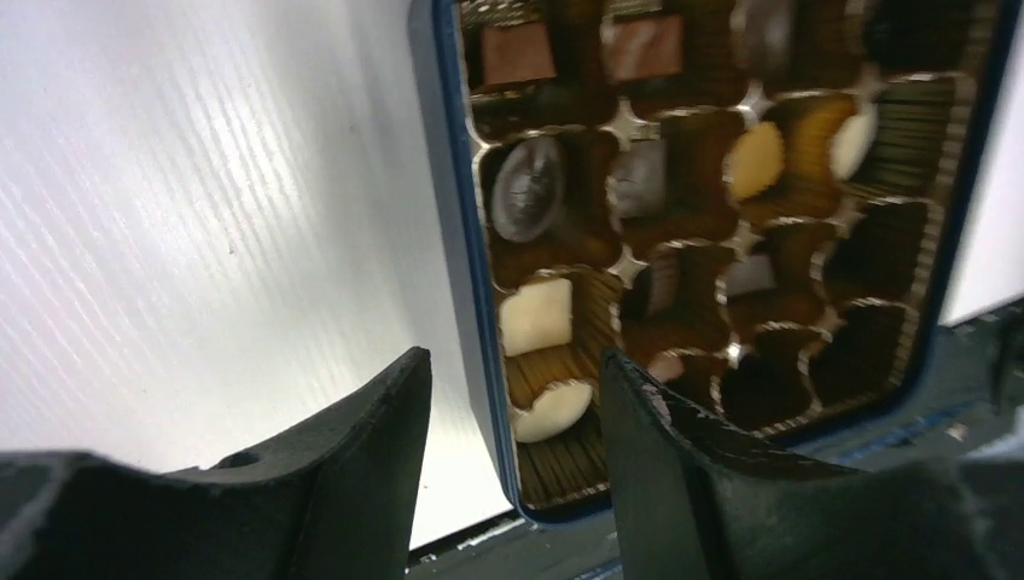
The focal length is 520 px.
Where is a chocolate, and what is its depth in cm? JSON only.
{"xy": [528, 193], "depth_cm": 17.2}
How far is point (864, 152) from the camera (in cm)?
21.0
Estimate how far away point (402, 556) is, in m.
0.103
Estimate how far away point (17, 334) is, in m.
0.162
